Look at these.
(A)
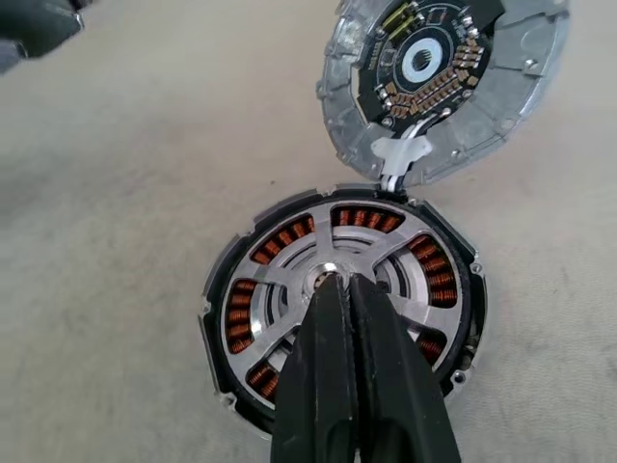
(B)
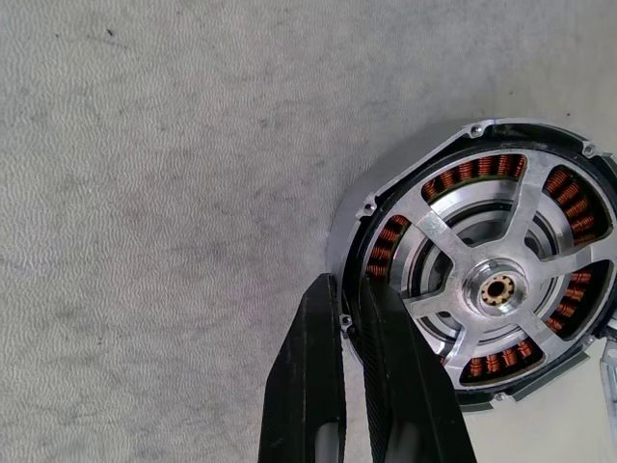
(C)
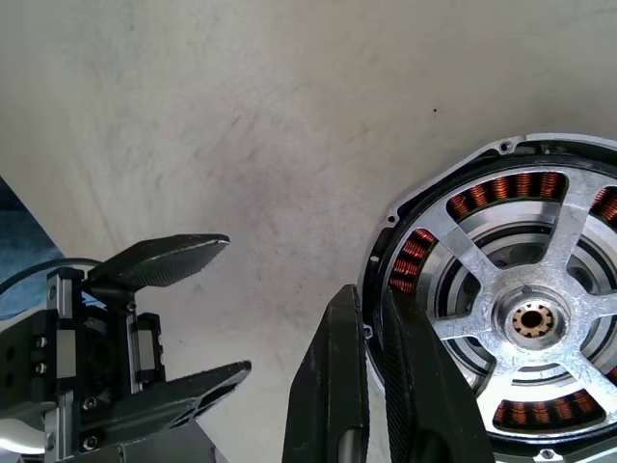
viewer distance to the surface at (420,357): 7.0 cm
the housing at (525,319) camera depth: 9.1 cm
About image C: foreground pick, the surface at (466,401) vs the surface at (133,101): the surface at (466,401)
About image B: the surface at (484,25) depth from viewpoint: 13.8 cm
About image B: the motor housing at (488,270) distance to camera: 9.5 cm
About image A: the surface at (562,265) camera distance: 13.0 cm
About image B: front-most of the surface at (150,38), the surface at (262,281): the surface at (150,38)
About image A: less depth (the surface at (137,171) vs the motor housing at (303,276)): the motor housing at (303,276)
